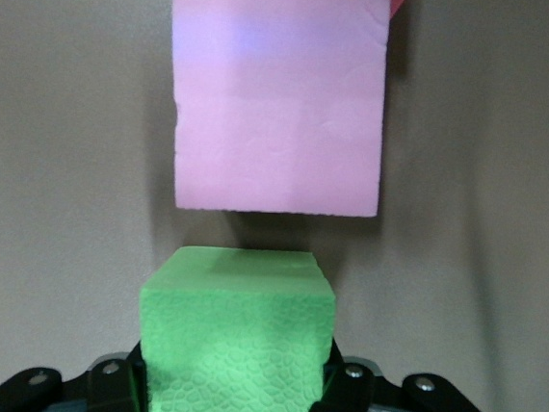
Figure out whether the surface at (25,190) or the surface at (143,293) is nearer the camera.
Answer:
the surface at (143,293)
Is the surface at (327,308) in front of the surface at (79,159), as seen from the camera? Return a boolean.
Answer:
true
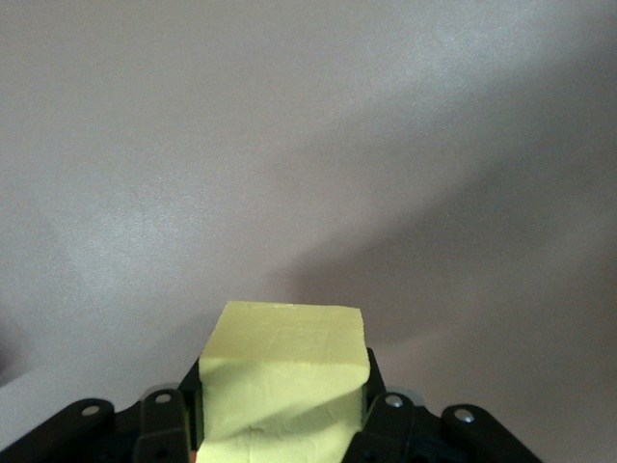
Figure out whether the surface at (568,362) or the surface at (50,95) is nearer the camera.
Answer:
the surface at (50,95)
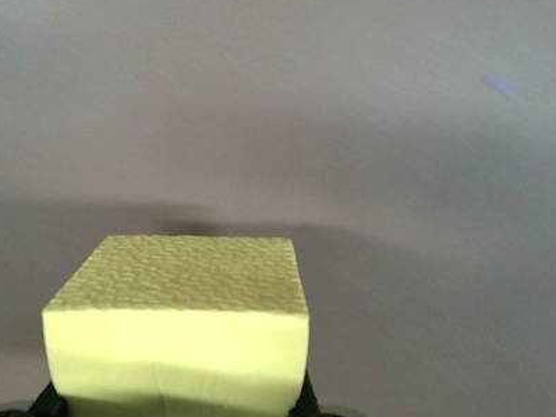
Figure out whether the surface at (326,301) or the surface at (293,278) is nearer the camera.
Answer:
the surface at (293,278)
